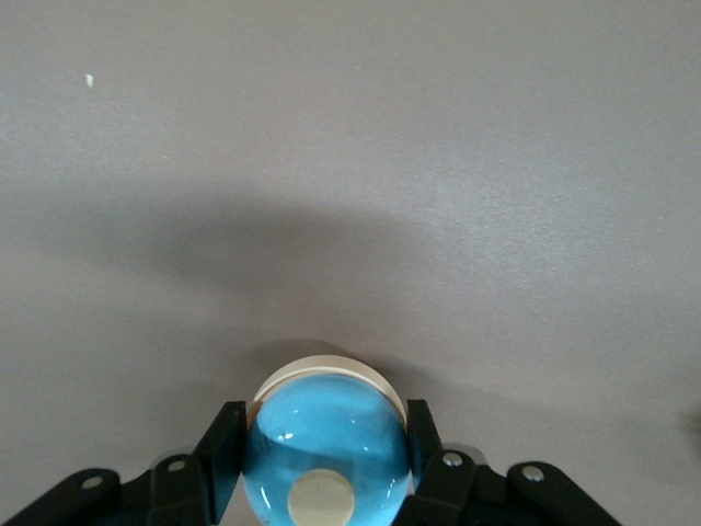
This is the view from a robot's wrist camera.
Prompt: How far back from the lens is the spot at pixel column 287, row 413? Use cm. Return JSON.
Response: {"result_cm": 13.5}

Prompt: The spot at pixel column 13, row 252 vs the spot at pixel column 337, row 396: is the first one nearer the camera? Return JSON.
Response: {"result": false}

Prompt: What's the length of the vector from the spot at pixel column 337, row 396 to the spot at pixel column 435, row 167? Use cm. Return JSON.
Response: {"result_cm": 9.9}

Prompt: Tell me the distance between the camera and the spot at pixel column 272, row 275. Use cm. Return JSON.
Response: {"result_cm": 18.2}

Prompt: How far is the spot at pixel column 13, row 252 to the spot at pixel column 682, row 323? Use cm. Return JSON.
Response: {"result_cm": 29.1}

Prompt: How far away from the viewer does the spot at pixel column 149, row 285 sit? Use cm. Return JSON.
Response: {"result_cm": 18.4}

Prompt: depth of the spot at pixel column 682, row 323
Use cm. Return JSON.
Response: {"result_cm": 17.8}

Prompt: If I'm looking through this camera, how far away is the spot at pixel column 435, row 167? Use cm. Return JSON.
Response: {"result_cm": 17.6}

